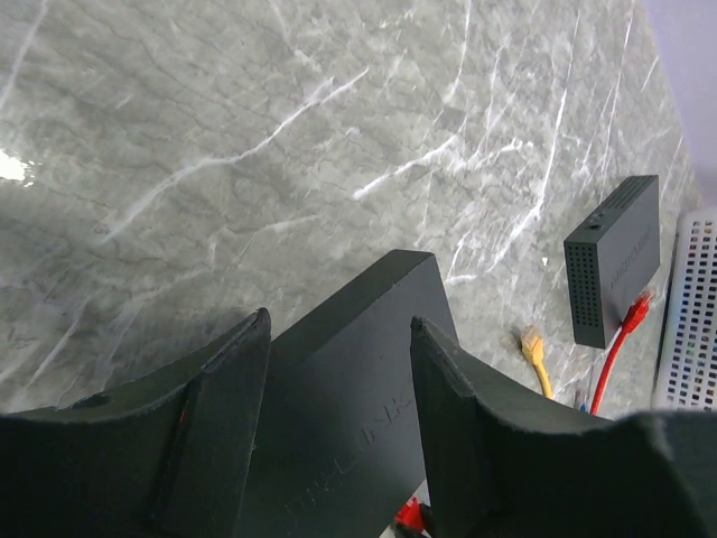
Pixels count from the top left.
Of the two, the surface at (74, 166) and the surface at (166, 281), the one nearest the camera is the surface at (74, 166).
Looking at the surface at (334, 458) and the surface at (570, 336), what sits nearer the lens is the surface at (334, 458).
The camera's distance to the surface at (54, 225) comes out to 0.123 m.
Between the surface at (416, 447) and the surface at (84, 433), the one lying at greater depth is the surface at (416, 447).
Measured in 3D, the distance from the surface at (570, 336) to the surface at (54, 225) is 0.378 m.
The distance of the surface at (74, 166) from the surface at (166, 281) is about 0.043 m.
